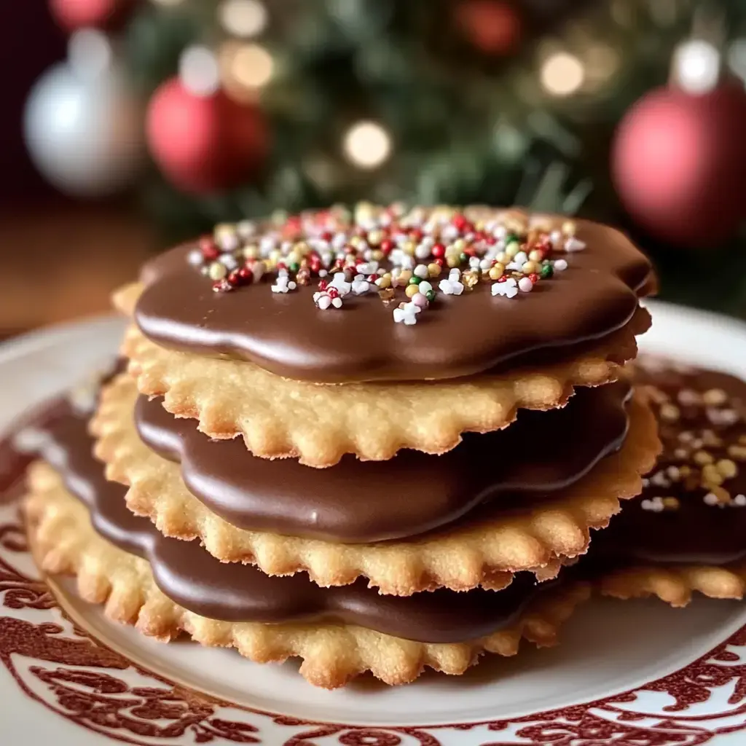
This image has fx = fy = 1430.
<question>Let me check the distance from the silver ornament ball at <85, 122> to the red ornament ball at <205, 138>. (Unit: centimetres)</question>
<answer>8.6</answer>
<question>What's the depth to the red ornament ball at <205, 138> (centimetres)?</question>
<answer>55.1</answer>
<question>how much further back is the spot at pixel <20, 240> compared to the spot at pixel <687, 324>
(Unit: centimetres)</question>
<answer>34.7</answer>
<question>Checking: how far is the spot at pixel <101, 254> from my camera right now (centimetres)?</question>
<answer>76.8</answer>
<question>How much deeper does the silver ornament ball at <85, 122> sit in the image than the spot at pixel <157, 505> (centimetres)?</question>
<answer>30.4</answer>
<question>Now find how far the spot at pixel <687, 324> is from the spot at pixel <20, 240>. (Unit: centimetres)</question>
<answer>46.0</answer>
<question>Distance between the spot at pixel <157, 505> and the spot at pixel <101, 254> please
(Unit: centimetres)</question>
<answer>47.8</answer>
